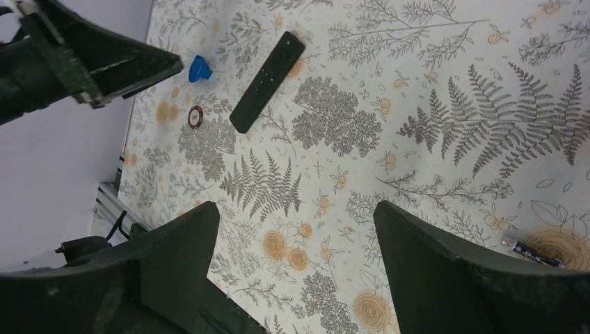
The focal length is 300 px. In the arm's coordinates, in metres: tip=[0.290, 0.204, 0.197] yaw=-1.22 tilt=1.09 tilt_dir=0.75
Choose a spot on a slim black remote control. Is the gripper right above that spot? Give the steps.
Slim black remote control: at (285, 53)
Going straight down, the gripper lands at: (411, 199)
Offset right in the picture ≈ -0.147 m
Offset up in the picture ≈ 0.186 m
Picture right, in the arm's axes = (cos(yaw), sin(yaw)) = (cos(-1.22), sin(-1.22)) = (0.344, -0.939)
Picture up, in the arm's axes = (-sin(yaw), cos(yaw)) = (0.939, 0.344)
Move = offset right × picture right + offset up × picture up = -0.147 × (0.344, -0.939) + 0.186 × (0.939, 0.344) = (0.124, 0.202) m
Goal = tip + move = (0.290, 0.204) + (0.124, 0.202) = (0.414, 0.406) m
Distance to move = √(0.124² + 0.202²) = 0.237 m
Lined up (within 0.02 m)? 0.237 ≥ 0.02, so no
